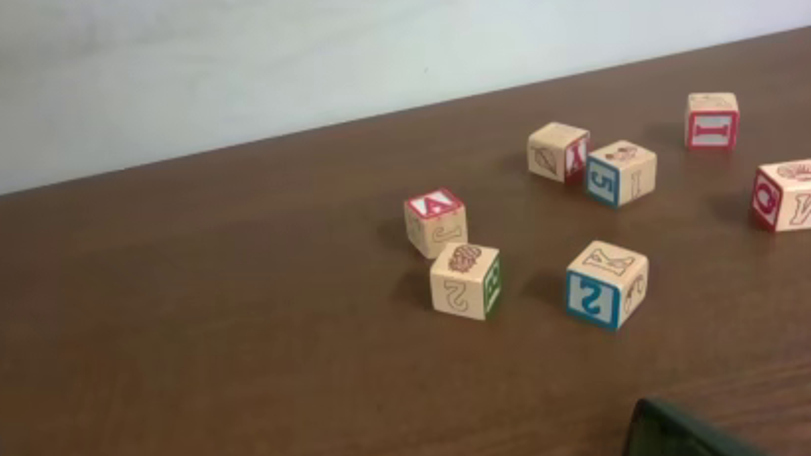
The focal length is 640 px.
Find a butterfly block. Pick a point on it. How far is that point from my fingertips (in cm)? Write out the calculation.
Where the fingertips would meet: pixel (309, 437), depth ≈ 9.5 cm
Butterfly block: pixel (604, 285), depth ≈ 32.3 cm
Ahead = object depth − fingertip depth = 32.3 − 9.5 = 22.8 cm
Right of the fingertips ≈ 14.7 cm
Down from the fingertips ≈ 0.4 cm
Distance = √(ahead² + right² + down²) = √(22.8² + 14.7² + 0.4²) = 27.1 cm
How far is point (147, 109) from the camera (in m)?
0.617
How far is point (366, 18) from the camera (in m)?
0.588
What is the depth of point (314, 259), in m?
0.439
